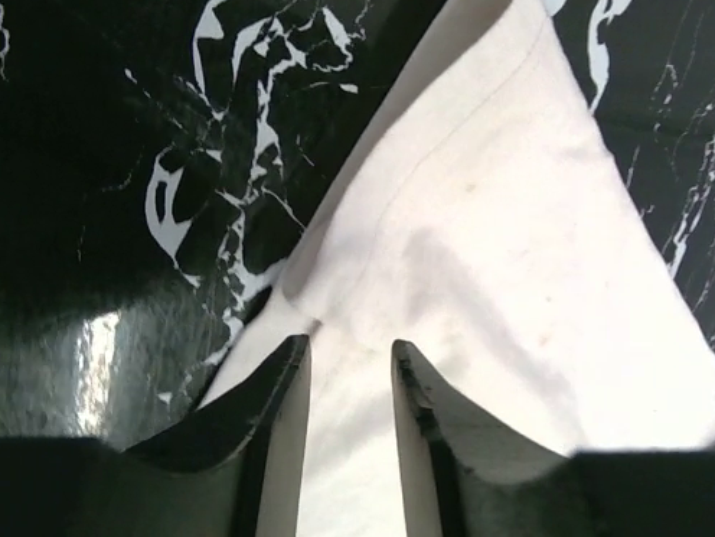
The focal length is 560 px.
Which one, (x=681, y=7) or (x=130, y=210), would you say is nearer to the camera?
(x=130, y=210)

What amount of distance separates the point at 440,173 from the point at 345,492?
138 mm

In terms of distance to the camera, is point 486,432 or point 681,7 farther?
point 681,7

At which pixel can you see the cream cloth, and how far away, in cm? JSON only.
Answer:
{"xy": [472, 215], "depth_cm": 20.6}

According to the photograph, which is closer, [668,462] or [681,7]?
[668,462]

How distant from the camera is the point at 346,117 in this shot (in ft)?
0.570

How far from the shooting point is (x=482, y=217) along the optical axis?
0.688 ft

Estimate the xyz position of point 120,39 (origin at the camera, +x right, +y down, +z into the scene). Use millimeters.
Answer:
(-55, -53, 131)

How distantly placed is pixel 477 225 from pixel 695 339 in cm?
26.5

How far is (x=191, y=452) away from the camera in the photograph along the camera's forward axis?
73 mm

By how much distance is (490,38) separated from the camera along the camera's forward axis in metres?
0.161

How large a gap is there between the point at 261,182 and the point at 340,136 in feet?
0.097

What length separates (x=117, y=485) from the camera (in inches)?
1.40

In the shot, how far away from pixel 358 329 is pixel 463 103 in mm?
81

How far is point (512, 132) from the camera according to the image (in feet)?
0.638

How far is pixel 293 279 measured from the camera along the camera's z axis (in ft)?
0.575

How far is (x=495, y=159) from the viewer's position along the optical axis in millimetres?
198

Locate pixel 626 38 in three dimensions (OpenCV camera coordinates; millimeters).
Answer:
(114, -97, 237)
